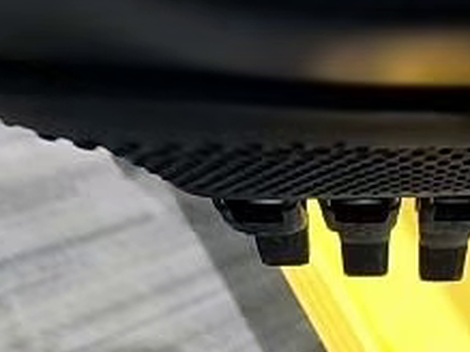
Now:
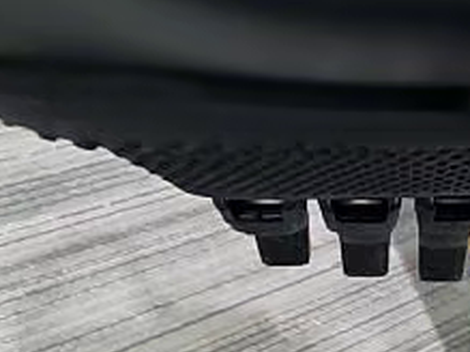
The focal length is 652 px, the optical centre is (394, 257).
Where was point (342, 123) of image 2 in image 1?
on the gripper
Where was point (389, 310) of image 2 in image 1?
out of view
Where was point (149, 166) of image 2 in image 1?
on the gripper
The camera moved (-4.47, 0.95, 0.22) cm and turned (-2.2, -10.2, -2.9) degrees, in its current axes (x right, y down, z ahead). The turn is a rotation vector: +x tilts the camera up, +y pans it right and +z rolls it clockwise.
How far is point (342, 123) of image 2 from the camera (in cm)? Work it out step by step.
Match in image 1: it moves with the camera, so can't triangulate
Depth by eye ≈ 6.8 cm
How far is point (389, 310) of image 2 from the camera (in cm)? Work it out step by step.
Match in image 1: out of view, so can't triangulate
Depth by eye ≈ 58.3 cm
